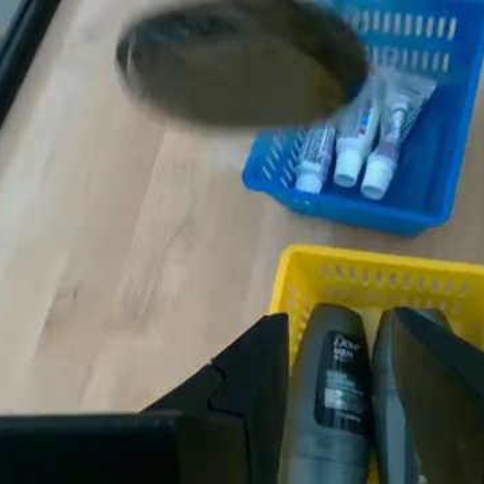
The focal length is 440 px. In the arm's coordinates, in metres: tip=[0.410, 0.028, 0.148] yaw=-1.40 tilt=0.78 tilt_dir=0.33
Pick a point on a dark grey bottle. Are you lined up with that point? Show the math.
Dark grey bottle: pixel (327, 422)
Spot straight below the gripper: (353, 381)
Gap right in the picture ~ -0.012 m
Gap up in the picture ~ -0.019 m
Picture right, in the arm's axes = (cos(yaw), sin(yaw)) = (cos(-1.40), sin(-1.40)) = (0.170, -0.985)
Picture up, in the arm's axes = (-sin(yaw), cos(yaw)) = (0.985, 0.170)
Move = gap right * picture right + gap up * picture up = -0.012 * (0.170, -0.985) + (-0.019) * (0.985, 0.170) = (-0.021, 0.009) m
New position = tip + move = (0.410, 0.028) + (-0.021, 0.009) = (0.389, 0.037) m
Length of the move = sqrt((-0.021)**2 + 0.009**2) = 0.023 m
Lined up (within 0.02 m)? 0.023 >= 0.02, so no
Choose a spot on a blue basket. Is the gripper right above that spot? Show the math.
Blue basket: pixel (425, 38)
Spot straight below the gripper: (353, 381)
Gap right in the picture ~ 0.059 m
Gap up in the picture ~ 0.216 m
Picture right, in the arm's axes = (cos(yaw), sin(yaw)) = (cos(-1.40), sin(-1.40)) = (0.170, -0.985)
Picture up, in the arm's axes = (-sin(yaw), cos(yaw)) = (0.985, 0.170)
Move = gap right * picture right + gap up * picture up = 0.059 * (0.170, -0.985) + 0.216 * (0.985, 0.170) = (0.223, -0.021) m
New position = tip + move = (0.410, 0.028) + (0.223, -0.021) = (0.633, 0.007) m
Length of the move = sqrt(0.223**2 + (-0.021)**2) = 0.224 m
Lined up (within 0.02 m)? 0.224 >= 0.02, so no
